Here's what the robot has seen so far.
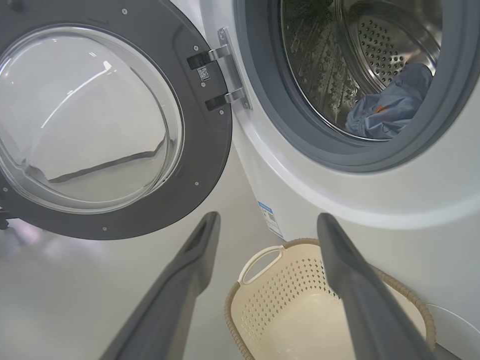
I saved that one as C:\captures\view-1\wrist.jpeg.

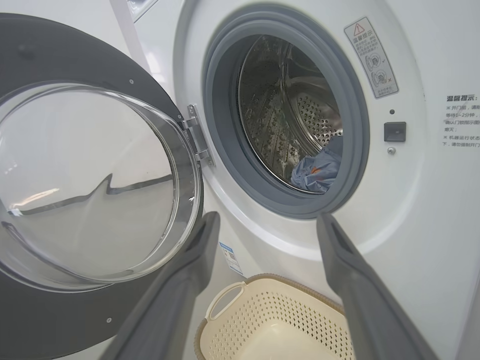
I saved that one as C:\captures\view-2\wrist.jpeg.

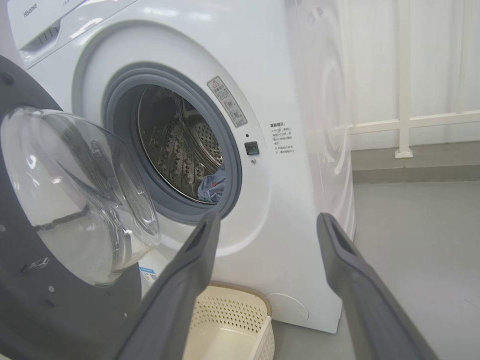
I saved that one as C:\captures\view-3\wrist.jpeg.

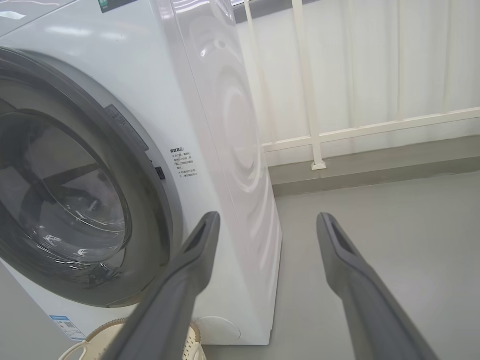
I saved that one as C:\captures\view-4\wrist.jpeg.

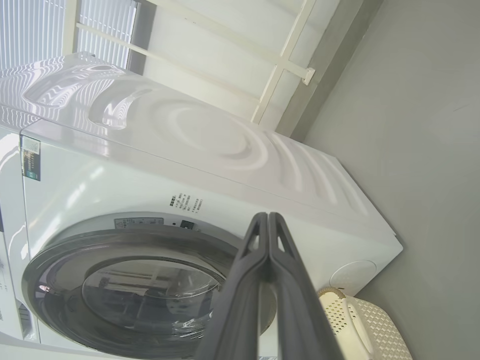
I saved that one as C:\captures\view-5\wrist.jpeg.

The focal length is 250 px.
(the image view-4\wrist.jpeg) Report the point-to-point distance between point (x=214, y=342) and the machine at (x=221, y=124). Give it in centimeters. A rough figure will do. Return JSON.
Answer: {"value_cm": 52}
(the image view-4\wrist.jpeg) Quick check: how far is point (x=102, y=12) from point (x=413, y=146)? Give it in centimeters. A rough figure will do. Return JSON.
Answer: {"value_cm": 144}
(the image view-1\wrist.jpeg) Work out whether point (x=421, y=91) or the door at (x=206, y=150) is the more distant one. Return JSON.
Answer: {"value": "door at (x=206, y=150)"}
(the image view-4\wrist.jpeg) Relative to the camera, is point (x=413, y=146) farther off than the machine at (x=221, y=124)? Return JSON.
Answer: {"value": true}
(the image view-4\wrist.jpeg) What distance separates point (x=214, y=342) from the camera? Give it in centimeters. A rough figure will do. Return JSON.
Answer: {"value_cm": 58}
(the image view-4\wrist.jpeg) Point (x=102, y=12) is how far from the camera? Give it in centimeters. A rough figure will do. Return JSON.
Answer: {"value_cm": 32}
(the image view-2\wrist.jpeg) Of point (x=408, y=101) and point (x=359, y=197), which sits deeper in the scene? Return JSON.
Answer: {"value": "point (x=359, y=197)"}
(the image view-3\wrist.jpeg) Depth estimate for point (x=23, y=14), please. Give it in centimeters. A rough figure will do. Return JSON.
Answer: {"value_cm": 53}
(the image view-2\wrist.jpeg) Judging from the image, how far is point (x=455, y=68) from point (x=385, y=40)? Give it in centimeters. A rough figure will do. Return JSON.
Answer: {"value_cm": 7}
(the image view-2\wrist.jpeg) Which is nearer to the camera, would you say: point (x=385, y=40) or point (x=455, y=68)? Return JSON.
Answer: {"value": "point (x=455, y=68)"}
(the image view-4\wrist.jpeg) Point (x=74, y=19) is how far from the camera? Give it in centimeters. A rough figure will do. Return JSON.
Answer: {"value_cm": 34}
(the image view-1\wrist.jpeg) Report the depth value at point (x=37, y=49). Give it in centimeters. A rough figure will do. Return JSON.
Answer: {"value_cm": 39}
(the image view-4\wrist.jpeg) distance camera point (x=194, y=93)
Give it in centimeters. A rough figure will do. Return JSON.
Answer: {"value_cm": 38}
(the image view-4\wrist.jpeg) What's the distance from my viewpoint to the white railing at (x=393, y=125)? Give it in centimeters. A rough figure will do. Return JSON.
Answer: {"value_cm": 119}
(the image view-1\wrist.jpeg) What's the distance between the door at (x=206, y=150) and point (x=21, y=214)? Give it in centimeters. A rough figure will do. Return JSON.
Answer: {"value_cm": 36}
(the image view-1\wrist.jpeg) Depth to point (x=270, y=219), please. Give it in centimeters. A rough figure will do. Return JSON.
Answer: {"value_cm": 68}
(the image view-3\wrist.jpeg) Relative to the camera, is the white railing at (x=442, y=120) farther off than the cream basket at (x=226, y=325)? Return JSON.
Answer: {"value": true}
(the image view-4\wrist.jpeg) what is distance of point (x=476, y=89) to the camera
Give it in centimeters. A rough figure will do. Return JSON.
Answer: {"value_cm": 105}
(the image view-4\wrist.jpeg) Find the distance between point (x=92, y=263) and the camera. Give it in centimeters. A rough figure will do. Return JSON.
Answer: {"value_cm": 53}
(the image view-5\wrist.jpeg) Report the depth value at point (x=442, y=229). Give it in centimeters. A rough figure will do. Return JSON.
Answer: {"value_cm": 45}
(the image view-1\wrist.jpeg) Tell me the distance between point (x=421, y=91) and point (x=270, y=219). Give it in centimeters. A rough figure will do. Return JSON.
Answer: {"value_cm": 45}
